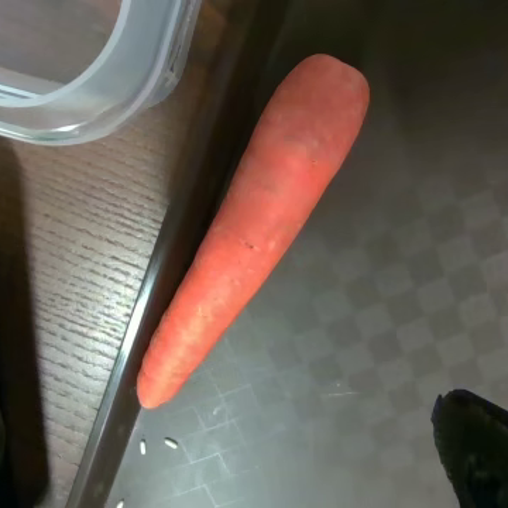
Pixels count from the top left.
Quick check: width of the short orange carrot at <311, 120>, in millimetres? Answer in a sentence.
The short orange carrot at <311, 120> has a width of 25 mm.
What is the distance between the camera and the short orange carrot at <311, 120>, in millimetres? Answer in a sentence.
Along the camera's viewing axis, the short orange carrot at <311, 120> is 135 mm out.
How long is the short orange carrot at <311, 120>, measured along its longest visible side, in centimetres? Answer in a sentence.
In real life, the short orange carrot at <311, 120> is about 13 cm long.
